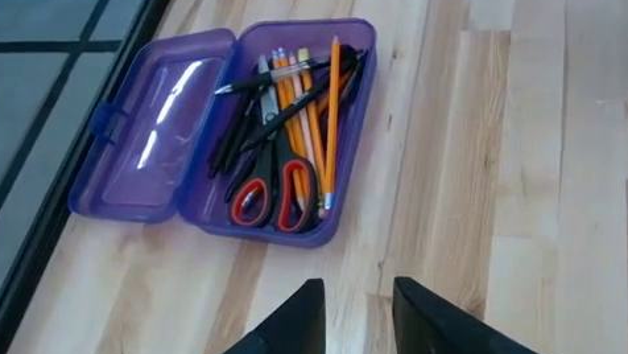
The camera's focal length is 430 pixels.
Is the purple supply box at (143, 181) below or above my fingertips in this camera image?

The purple supply box at (143, 181) appears above the fingertips in the camera image.

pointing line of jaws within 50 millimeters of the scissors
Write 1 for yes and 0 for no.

0

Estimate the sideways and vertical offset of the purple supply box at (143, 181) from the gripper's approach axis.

Move the gripper 189 millimeters left and 49 millimeters down.

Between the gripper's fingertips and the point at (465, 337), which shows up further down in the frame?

The point at (465, 337) is further down in the frame.

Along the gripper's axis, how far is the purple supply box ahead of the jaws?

About 312 millimeters, forward only.

